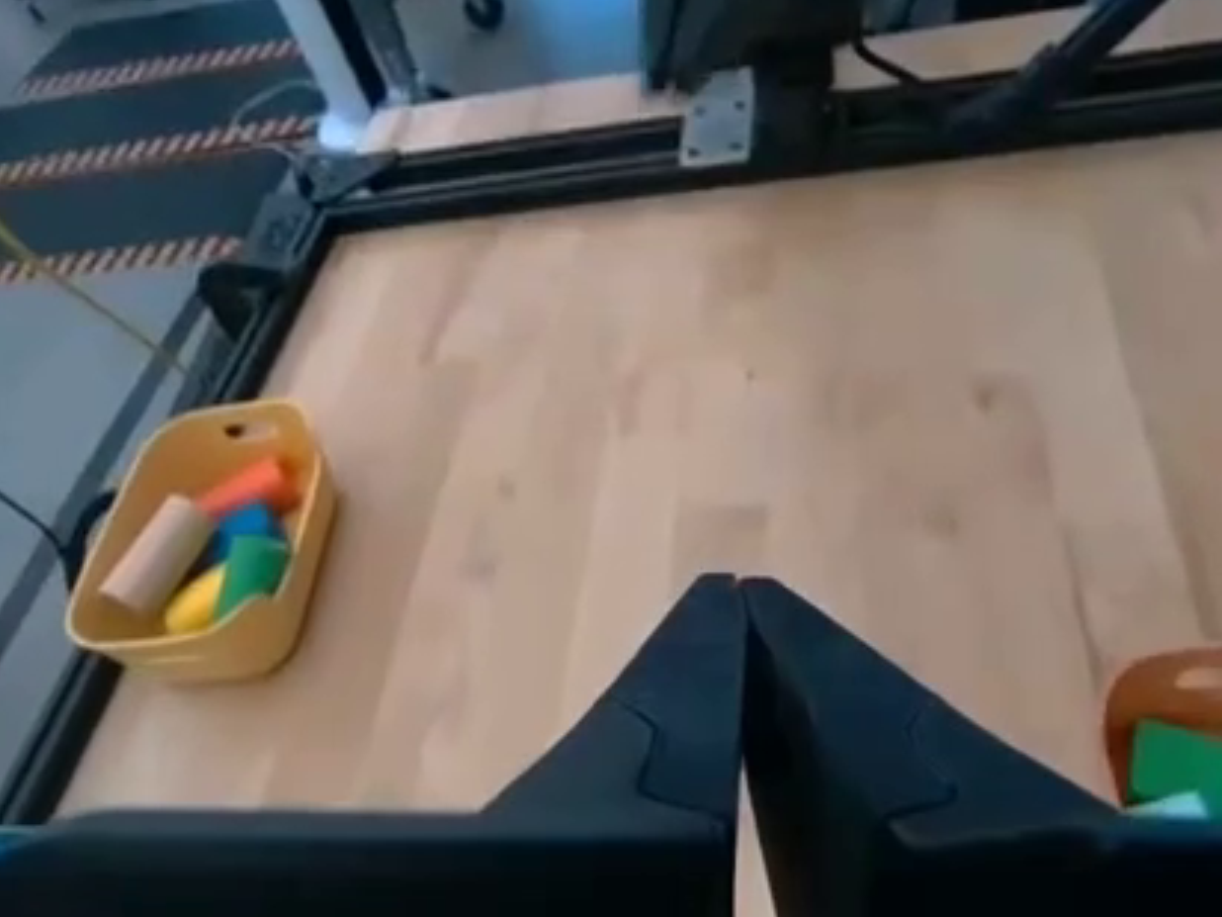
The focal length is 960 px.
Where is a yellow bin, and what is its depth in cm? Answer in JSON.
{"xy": [220, 437], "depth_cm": 55.7}
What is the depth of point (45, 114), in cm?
321.8
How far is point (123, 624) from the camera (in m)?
0.480
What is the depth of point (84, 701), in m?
0.493
